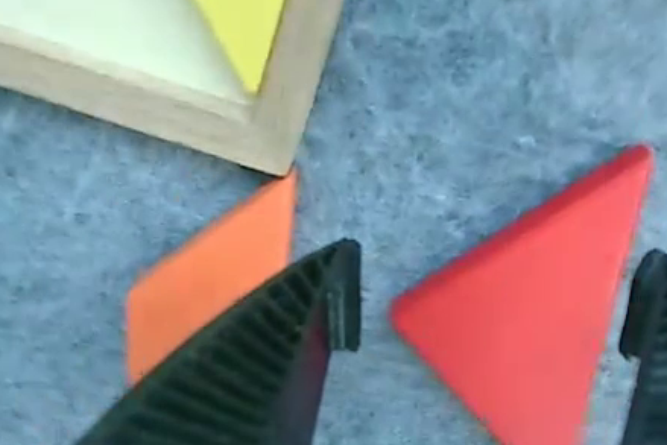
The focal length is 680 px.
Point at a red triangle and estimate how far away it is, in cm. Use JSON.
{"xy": [509, 322], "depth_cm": 14.9}
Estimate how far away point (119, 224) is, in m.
0.15
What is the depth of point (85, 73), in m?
0.13
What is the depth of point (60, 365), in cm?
16.8
